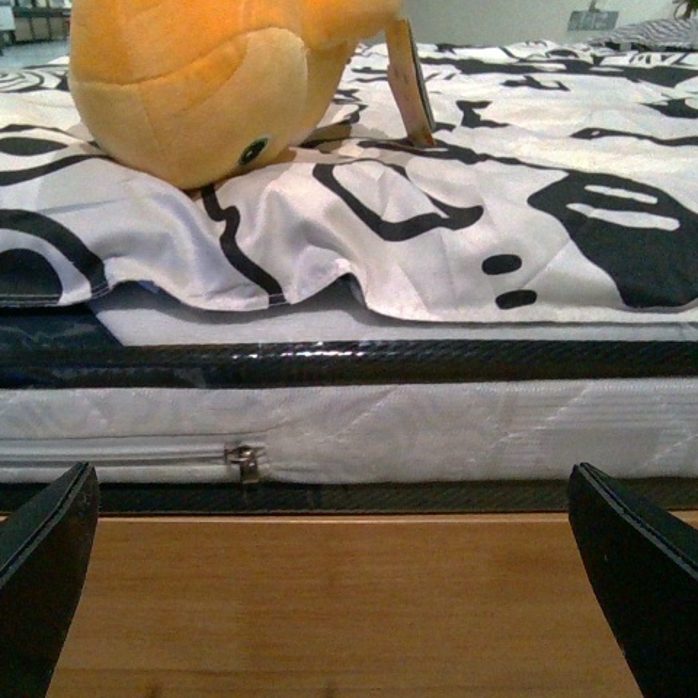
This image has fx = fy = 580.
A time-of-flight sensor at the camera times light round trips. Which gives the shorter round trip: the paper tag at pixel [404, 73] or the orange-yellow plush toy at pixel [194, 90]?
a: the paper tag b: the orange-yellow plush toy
b: the orange-yellow plush toy
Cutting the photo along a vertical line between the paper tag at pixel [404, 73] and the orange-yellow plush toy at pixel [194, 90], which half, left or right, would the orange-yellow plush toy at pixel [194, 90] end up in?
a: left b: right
a: left
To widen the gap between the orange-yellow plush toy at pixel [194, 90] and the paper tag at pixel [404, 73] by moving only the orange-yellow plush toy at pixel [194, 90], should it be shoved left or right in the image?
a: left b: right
a: left
